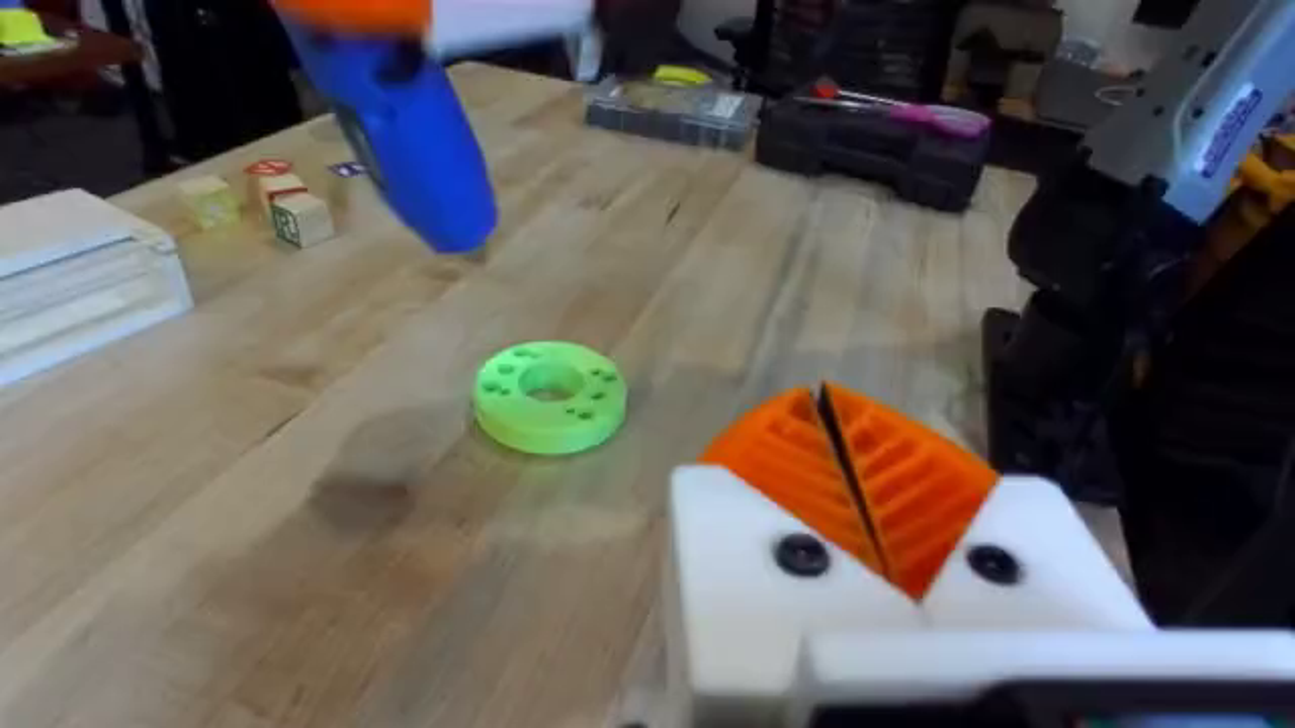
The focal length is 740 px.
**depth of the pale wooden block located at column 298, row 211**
Looks like 55.2 cm.

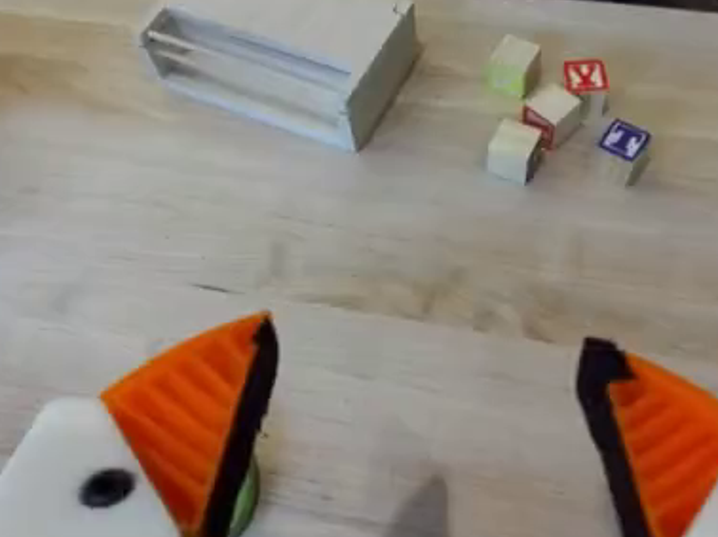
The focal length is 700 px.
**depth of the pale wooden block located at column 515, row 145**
Looks like 48.2 cm.

